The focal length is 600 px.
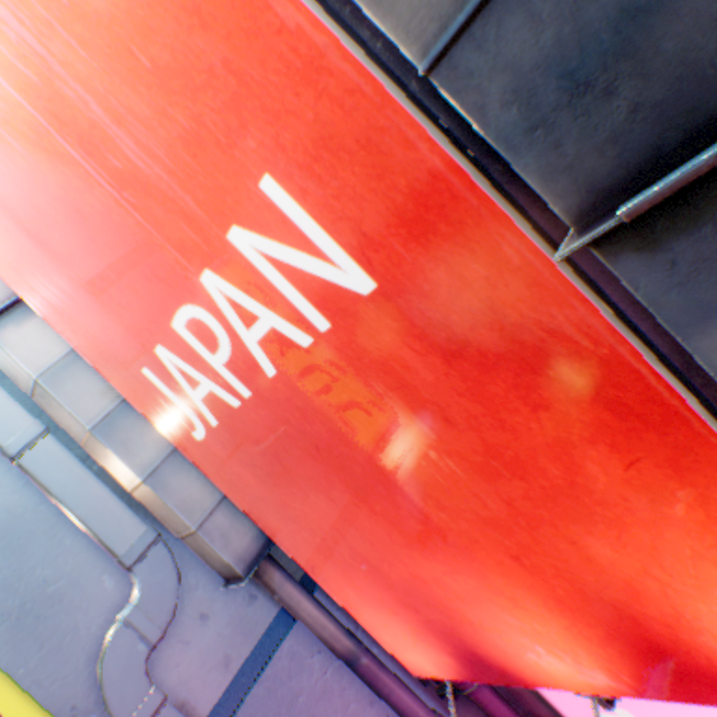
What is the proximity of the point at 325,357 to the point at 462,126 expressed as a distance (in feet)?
3.71

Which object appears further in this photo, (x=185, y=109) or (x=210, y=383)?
(x=210, y=383)

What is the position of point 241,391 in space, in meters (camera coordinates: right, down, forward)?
(-0.61, 0.17, 3.02)

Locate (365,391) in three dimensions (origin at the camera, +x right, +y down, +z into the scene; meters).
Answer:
(0.01, 0.14, 2.50)

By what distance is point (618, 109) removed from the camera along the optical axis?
3.93 ft

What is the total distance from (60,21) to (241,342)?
143 cm

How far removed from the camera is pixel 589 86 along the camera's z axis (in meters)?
1.20

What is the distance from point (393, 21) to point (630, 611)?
7.72ft

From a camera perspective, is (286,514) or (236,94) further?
(286,514)

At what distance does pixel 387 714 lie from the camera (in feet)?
15.6

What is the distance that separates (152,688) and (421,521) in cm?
232

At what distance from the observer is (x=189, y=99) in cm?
199

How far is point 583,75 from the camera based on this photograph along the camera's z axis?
119 cm

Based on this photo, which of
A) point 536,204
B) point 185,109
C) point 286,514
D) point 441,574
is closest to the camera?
point 536,204

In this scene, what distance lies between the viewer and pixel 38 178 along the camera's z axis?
2.75 m

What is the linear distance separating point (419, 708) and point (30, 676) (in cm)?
277

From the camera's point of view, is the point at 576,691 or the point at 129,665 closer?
the point at 576,691

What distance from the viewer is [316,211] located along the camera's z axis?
2.02m

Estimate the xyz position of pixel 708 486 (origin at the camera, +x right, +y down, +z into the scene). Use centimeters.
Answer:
(104, 39, 195)

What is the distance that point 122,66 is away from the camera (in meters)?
2.04

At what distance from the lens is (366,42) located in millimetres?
1617

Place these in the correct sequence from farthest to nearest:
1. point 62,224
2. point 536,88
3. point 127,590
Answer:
1. point 127,590
2. point 62,224
3. point 536,88

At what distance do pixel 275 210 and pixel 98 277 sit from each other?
144 cm
